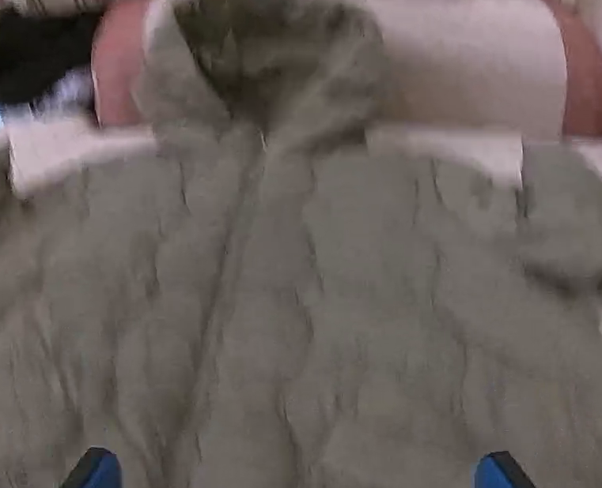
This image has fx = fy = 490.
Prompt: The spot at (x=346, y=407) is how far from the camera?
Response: About 235 millimetres.

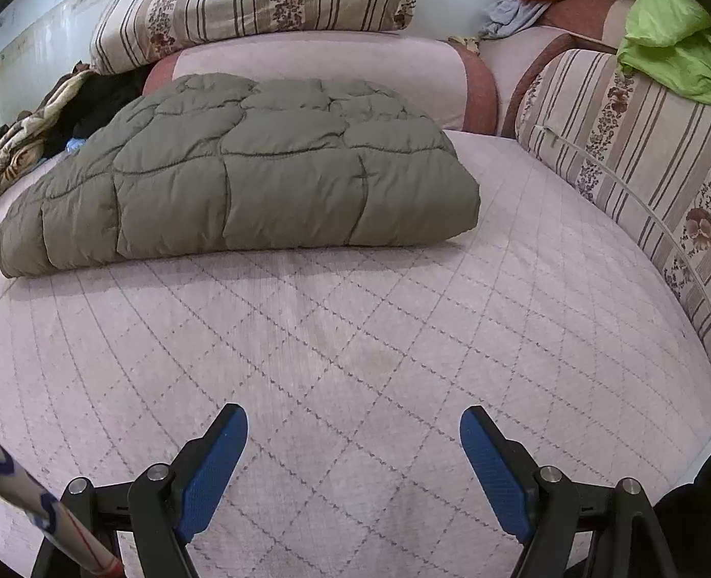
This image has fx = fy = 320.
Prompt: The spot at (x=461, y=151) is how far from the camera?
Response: About 491 millimetres.

